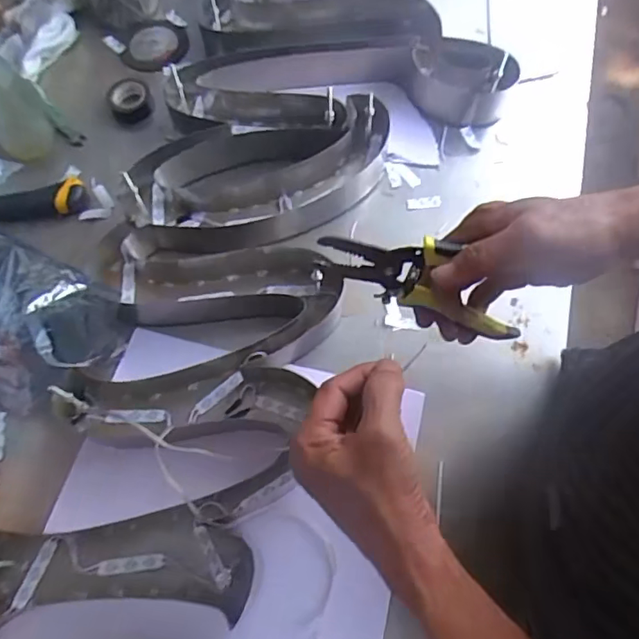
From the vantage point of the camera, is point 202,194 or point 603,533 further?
point 202,194

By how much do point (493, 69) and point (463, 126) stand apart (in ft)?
0.243

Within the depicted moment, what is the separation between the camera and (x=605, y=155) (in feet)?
5.474

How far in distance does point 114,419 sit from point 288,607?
24.6cm

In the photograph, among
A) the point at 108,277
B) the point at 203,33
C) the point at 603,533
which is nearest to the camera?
the point at 603,533

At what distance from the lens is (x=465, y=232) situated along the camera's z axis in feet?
1.154

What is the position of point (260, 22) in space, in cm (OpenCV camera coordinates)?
(-8.2, -41.1, 71.4)

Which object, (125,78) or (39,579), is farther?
(125,78)

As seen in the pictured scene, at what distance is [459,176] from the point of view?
63.3cm

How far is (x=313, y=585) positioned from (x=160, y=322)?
304 mm

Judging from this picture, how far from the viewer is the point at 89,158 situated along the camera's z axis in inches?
26.83

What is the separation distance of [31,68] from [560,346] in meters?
0.751

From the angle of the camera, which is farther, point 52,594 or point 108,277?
point 108,277

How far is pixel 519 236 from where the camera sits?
31.5 cm

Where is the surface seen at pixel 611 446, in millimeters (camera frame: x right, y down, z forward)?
(165, 72, 293)

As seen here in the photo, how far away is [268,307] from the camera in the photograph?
54.1 cm

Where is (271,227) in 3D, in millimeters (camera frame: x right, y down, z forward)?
(-54, -103, 577)

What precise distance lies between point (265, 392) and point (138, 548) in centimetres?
18.5

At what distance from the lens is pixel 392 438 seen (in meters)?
0.288

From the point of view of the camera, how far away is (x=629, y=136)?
65.33 inches

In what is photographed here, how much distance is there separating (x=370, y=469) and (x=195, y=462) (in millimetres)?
218

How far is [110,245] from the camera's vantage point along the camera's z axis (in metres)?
0.572

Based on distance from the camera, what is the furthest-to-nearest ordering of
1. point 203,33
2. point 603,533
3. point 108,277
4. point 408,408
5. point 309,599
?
point 203,33
point 108,277
point 408,408
point 309,599
point 603,533
